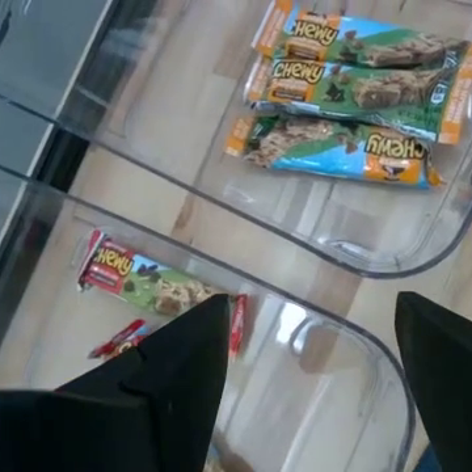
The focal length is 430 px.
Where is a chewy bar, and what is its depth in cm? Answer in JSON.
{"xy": [345, 150], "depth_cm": 25.0}
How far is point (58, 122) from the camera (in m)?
0.310
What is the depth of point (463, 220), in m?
0.246
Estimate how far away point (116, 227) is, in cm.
30.4
